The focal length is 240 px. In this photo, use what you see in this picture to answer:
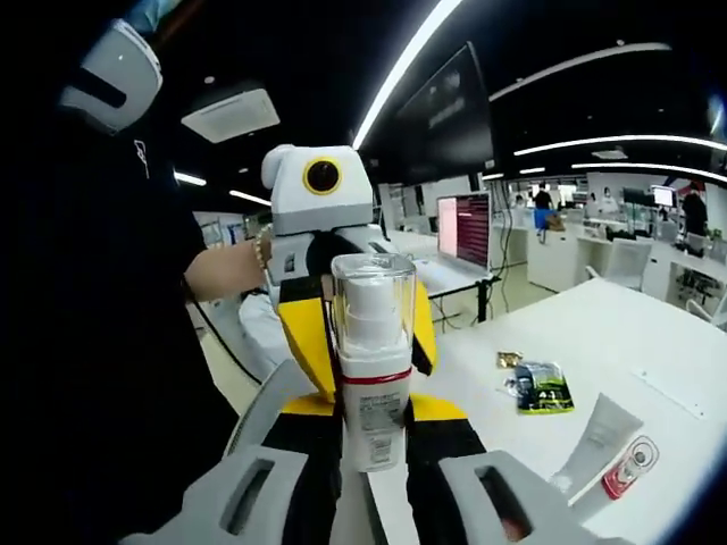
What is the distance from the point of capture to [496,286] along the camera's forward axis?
2927 mm

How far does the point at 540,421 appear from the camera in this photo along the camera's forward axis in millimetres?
288

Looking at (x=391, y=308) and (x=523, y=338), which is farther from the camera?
(x=523, y=338)

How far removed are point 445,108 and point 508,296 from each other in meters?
2.51

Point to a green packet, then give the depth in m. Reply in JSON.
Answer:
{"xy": [543, 388], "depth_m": 0.353}

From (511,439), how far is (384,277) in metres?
0.39

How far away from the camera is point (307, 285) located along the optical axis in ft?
0.43

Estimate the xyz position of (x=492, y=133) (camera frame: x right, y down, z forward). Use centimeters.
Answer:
(25.4, -33.4, 41.1)

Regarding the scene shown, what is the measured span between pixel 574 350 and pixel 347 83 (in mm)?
3045

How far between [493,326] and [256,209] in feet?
19.06

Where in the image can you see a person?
[81, 342]

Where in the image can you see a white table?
(637, 342)

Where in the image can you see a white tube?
(598, 436)

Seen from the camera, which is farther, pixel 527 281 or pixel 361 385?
pixel 527 281

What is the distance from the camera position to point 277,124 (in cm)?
232.5

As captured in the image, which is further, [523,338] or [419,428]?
[523,338]

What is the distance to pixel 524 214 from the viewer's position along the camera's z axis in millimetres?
2783

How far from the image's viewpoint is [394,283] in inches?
2.86

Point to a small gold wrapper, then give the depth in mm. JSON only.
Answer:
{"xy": [507, 360], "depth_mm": 475}

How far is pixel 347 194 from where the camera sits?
16.6cm

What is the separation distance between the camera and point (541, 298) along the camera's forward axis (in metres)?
2.31

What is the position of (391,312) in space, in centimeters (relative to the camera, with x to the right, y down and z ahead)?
(0.4, 0.9, 7.5)
